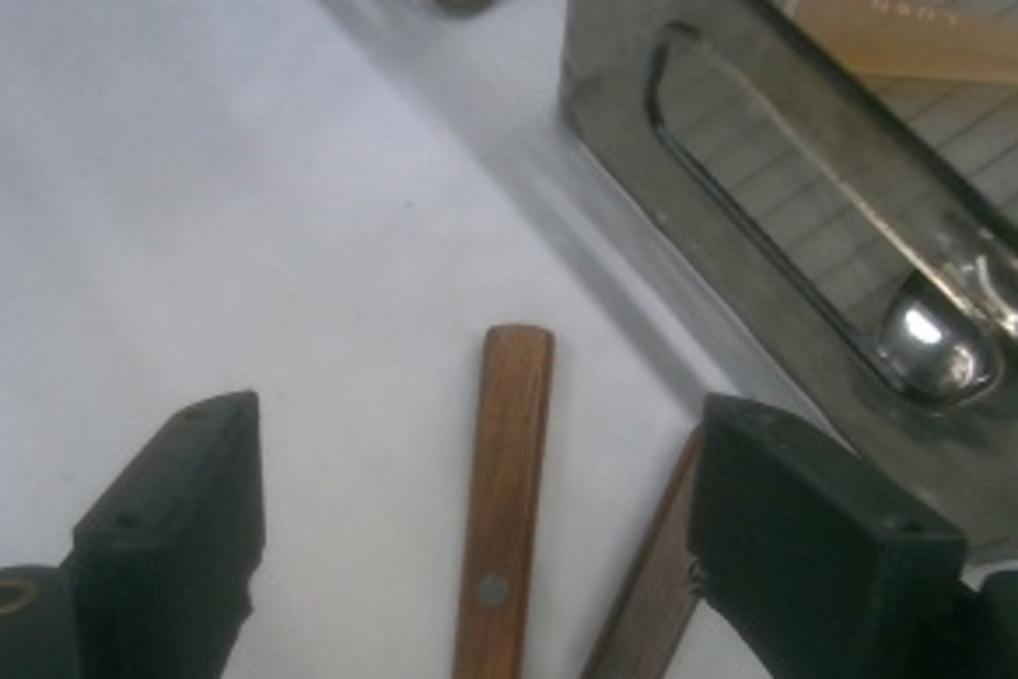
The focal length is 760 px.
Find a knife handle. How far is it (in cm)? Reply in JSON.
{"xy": [519, 344], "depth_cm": 17.6}
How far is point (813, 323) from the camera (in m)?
0.155
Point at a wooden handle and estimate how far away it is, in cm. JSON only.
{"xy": [652, 607], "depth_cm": 15.6}
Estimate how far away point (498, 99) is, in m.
0.209
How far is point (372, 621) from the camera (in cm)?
17.0
